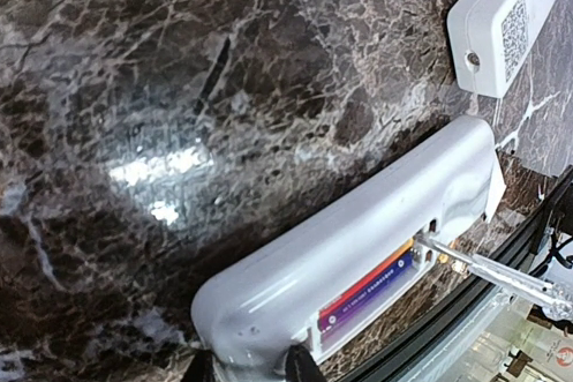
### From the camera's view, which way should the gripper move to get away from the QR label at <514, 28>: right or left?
Left.

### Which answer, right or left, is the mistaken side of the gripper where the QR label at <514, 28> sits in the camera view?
Left.

